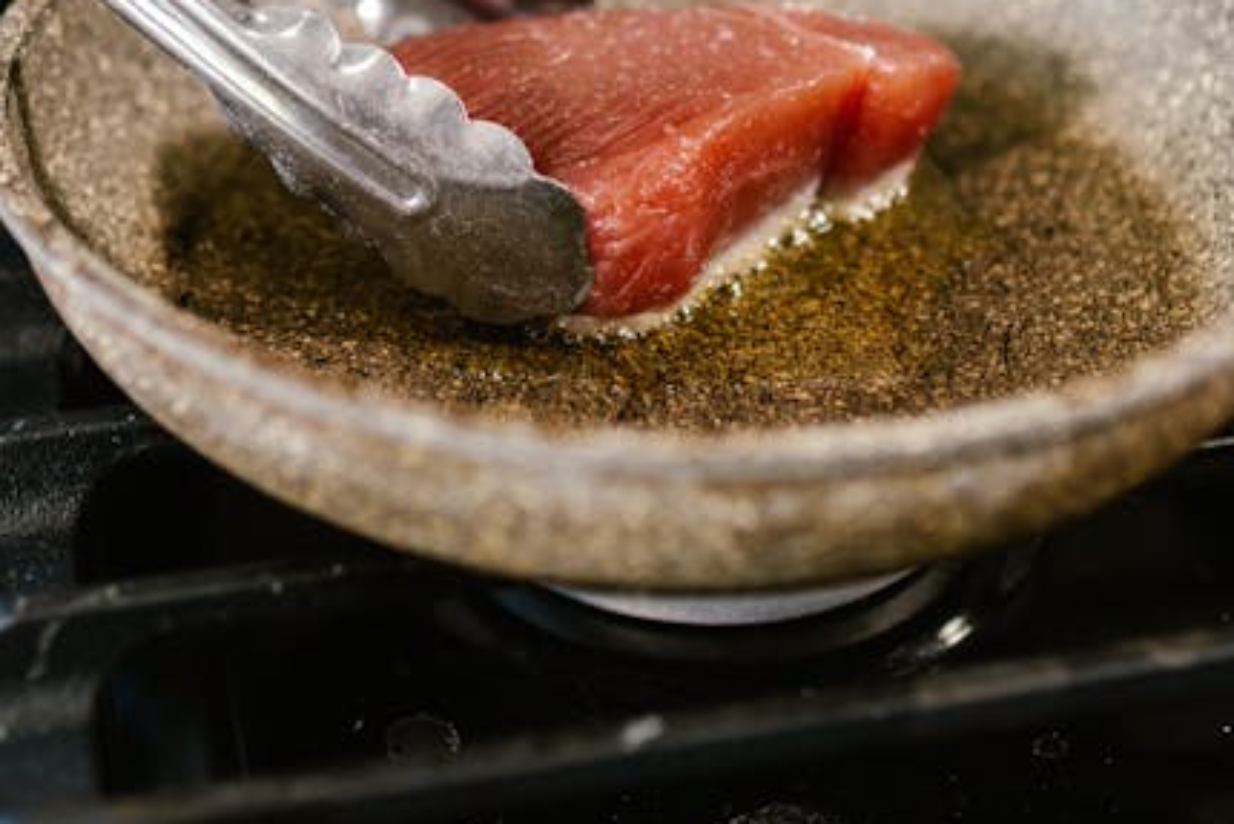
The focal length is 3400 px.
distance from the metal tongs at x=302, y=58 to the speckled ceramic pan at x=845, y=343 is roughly 10.7 cm
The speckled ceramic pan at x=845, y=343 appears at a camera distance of 59.2 cm.
